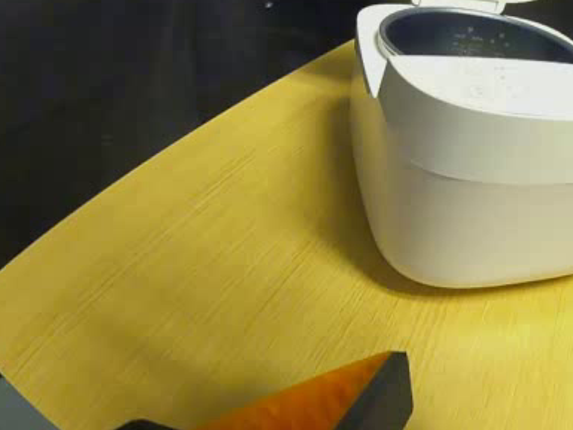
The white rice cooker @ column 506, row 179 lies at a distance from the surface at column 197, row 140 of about 35.7 cm.
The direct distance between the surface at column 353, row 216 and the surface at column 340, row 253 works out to 4.9 cm.
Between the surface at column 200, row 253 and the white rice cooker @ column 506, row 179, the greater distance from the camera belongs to the surface at column 200, row 253.
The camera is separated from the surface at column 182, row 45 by 87.1 cm.
